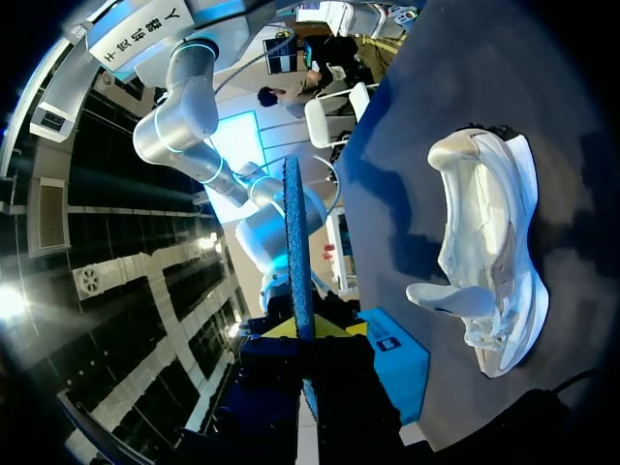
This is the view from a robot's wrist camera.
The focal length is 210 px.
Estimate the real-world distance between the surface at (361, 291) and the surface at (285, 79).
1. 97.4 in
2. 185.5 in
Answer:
1. 97.4 in
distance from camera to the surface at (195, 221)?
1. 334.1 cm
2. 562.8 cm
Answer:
2. 562.8 cm
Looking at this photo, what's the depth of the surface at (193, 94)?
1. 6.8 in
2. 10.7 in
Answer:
2. 10.7 in
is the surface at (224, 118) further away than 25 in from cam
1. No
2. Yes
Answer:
2. Yes
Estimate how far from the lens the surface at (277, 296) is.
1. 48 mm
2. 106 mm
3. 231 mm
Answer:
3. 231 mm
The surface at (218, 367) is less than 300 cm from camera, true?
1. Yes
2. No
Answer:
2. No
